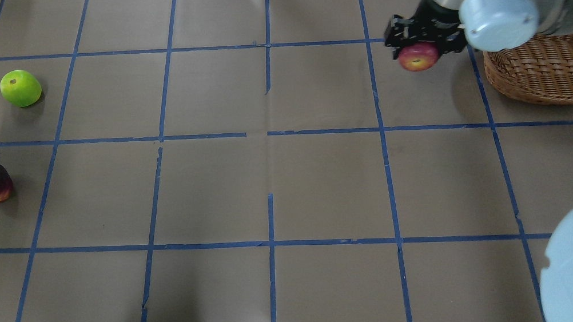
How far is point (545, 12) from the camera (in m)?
0.461
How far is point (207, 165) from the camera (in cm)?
86.4
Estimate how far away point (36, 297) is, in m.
0.769
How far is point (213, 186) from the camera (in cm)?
83.8
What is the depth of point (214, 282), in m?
0.763
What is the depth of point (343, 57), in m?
0.951
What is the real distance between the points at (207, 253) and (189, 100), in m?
0.354
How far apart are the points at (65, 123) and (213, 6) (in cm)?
46.9
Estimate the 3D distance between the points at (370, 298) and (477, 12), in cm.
51.9
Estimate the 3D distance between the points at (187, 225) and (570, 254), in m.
0.669
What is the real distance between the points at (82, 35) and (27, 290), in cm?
61.8
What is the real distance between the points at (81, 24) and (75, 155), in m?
0.374
